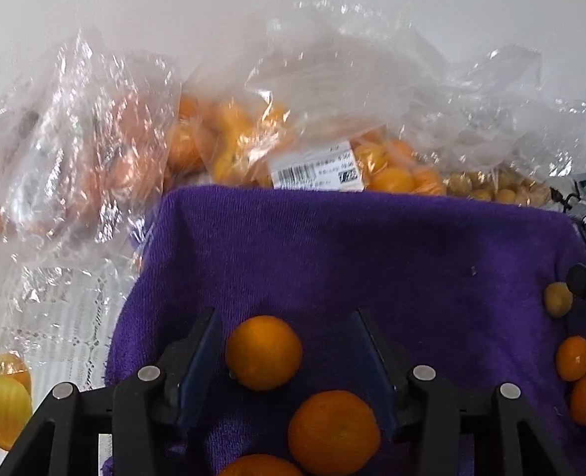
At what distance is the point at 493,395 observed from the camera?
65mm

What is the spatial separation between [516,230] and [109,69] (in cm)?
31.5

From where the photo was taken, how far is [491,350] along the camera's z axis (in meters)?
0.15

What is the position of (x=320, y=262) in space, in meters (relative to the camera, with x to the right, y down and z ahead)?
(0.016, 0.014, 0.175)

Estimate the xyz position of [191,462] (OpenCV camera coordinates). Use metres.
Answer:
(-0.045, 0.101, 0.104)

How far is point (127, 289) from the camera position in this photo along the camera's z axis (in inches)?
6.20

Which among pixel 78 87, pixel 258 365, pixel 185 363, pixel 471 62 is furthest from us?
pixel 471 62

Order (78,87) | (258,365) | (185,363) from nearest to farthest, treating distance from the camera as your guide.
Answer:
(185,363) < (258,365) < (78,87)

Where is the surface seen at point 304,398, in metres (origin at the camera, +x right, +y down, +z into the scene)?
(0.006, 0.078, 0.133)

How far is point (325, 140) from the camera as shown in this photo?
0.20m

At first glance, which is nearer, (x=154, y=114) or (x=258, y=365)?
(x=258, y=365)

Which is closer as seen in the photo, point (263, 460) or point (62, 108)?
point (263, 460)

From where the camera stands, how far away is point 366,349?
0.09m

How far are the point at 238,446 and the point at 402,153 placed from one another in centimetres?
21.5

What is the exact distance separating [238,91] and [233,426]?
0.658 ft

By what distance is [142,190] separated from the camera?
0.537 ft

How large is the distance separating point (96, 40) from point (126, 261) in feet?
0.49

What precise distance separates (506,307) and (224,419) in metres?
0.19

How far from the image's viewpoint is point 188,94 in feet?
0.66

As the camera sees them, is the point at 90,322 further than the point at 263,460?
Yes

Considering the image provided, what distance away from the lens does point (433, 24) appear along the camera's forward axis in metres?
0.17

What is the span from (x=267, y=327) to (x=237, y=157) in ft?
0.35

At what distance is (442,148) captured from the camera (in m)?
0.21
